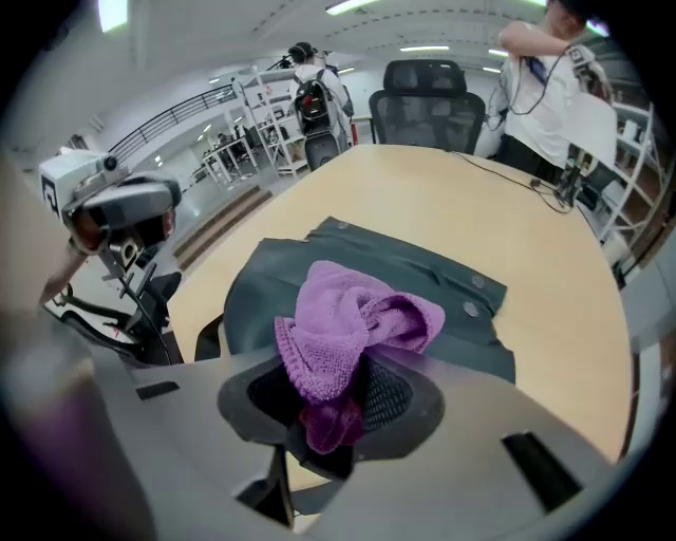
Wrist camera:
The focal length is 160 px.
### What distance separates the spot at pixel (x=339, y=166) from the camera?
518 millimetres

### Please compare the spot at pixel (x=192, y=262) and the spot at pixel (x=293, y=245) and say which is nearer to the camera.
the spot at pixel (x=293, y=245)

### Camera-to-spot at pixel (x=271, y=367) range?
66 millimetres

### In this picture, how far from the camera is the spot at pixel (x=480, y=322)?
136 millimetres

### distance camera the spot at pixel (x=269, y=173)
2996 millimetres

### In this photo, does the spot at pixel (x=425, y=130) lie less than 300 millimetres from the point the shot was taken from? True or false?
false

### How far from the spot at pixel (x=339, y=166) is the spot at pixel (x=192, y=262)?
2575 millimetres

